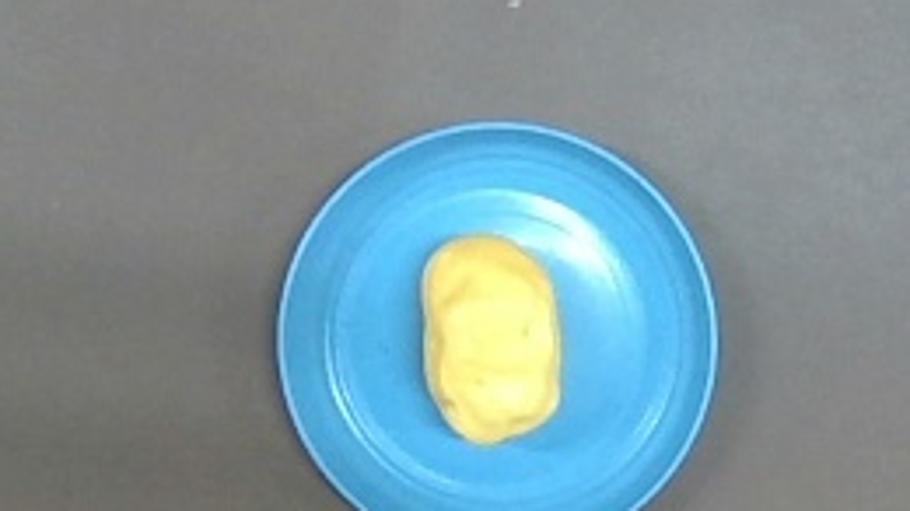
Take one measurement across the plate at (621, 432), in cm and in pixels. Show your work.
True span ≈ 20.0 cm
Edge pixels: (278, 341), (719, 341)
Span in pixels = 719 - 278 = 441 px
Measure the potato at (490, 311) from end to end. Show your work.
True span ≈ 9.3 cm
Edge pixels: (487, 232), (497, 442)
Span in pixels = sqrt((497 - 487)^2 + (442 - 232)^2) = 210 px
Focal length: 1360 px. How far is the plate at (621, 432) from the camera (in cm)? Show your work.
Distance = focal length * true span / span in pixels = 1360 * 20.0 / 441 = 61.7 cm
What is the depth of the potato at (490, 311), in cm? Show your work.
Distance = focal length * true span / span in pixels = 1360 * 9.3 / 210 = 60.2 cm
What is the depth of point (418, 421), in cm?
62.8
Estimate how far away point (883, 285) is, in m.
0.63
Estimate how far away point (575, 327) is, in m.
0.63
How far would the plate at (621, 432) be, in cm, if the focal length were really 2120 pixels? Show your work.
Distance = focal length * true span / span in pixels = 2120 * 20.0 / 441 = 96.1 cm
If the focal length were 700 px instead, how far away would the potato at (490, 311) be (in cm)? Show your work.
Distance = focal length * true span / span in pixels = 700 * 9.3 / 210 = 31.0 cm
